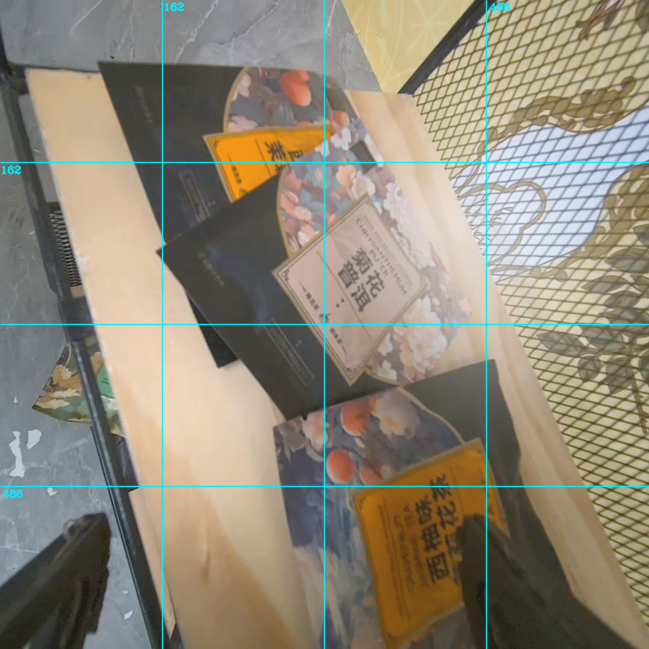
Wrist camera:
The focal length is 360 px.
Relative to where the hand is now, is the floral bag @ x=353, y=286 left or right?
Right.
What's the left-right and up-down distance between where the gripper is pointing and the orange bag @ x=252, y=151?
Left 0.3 inches; up 3.3 inches.
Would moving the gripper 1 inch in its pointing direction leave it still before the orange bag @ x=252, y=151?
Yep.
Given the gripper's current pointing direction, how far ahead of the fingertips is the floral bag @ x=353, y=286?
1.7 inches.
